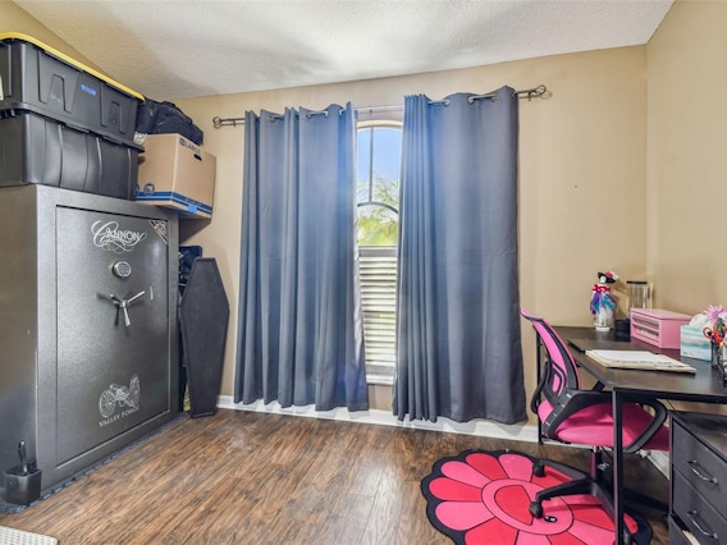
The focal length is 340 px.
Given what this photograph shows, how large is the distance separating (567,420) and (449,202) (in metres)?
1.40

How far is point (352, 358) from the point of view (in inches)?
94.9

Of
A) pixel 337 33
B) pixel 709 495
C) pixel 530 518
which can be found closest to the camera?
pixel 709 495

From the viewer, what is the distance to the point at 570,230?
223 centimetres

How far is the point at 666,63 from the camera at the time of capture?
6.25 ft

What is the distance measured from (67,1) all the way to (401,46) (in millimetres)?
1887

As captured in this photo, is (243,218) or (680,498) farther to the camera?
(243,218)

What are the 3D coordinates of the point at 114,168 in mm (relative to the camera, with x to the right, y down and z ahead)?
(-1505, -631, 2068)

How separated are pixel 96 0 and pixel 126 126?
2.06 ft

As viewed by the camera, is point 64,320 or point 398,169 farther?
point 398,169

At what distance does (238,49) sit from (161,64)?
628 mm

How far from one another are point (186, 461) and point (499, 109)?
2.90m

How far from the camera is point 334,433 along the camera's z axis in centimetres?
234

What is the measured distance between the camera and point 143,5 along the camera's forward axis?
1.88 metres

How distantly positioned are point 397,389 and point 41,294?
2034mm

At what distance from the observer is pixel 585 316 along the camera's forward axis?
7.23 feet

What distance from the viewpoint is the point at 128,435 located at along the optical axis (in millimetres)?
2107

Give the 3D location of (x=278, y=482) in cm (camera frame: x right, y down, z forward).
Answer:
(-45, 111, 179)

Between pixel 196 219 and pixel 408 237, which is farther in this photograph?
pixel 196 219

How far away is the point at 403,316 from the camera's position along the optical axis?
7.64ft

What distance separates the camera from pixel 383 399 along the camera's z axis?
2.49 metres

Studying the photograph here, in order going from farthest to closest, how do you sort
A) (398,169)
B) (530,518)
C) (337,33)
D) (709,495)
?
(398,169), (337,33), (530,518), (709,495)

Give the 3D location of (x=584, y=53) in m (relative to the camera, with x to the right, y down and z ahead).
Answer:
(1.43, -1.42, 2.20)
